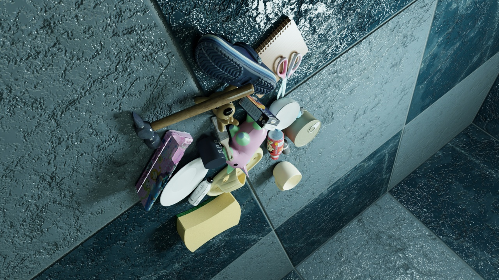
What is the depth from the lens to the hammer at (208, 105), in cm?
91.9
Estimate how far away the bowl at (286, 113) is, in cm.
120.7
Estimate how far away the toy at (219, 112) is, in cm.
100.5
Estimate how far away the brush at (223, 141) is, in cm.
109.0
